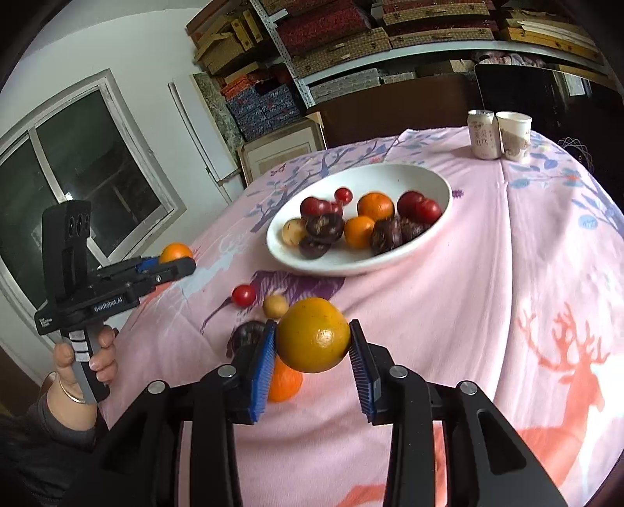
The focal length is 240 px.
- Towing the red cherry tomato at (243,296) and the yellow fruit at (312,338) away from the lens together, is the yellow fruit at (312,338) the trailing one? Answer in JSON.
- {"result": "yes"}
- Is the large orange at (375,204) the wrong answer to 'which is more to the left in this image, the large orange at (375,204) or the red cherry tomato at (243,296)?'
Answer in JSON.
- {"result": "yes"}
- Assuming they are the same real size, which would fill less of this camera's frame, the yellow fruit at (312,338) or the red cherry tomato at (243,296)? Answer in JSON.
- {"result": "the red cherry tomato"}
